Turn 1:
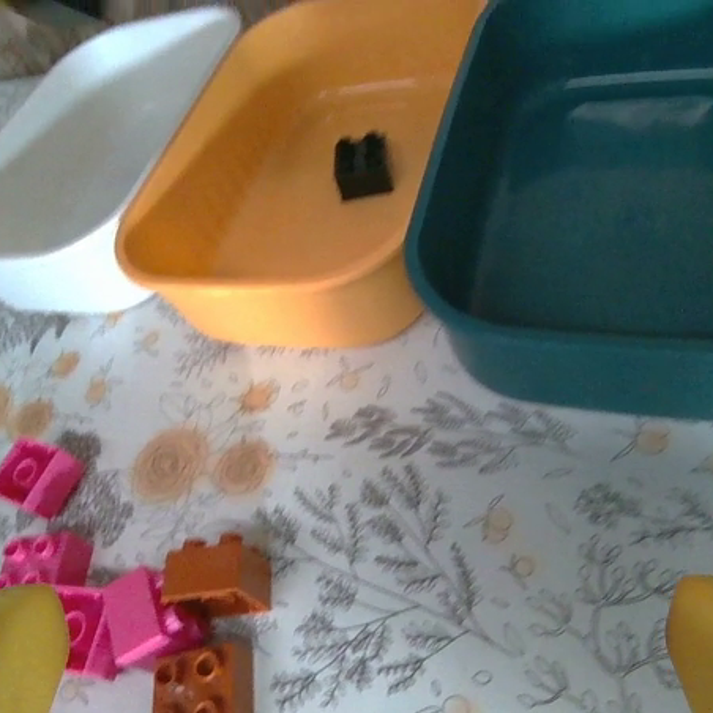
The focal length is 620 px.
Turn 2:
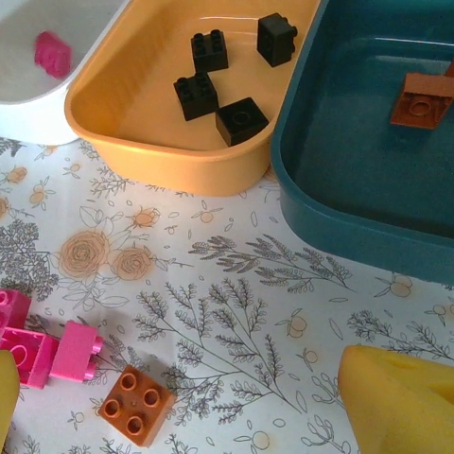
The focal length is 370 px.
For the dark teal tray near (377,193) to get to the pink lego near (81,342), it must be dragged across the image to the left.
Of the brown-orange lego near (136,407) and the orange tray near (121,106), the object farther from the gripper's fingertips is the orange tray.
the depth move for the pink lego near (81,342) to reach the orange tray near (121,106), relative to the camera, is farther
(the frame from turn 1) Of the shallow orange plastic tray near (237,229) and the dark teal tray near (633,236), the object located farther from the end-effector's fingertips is the shallow orange plastic tray.
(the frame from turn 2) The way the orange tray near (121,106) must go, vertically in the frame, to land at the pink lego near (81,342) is down.
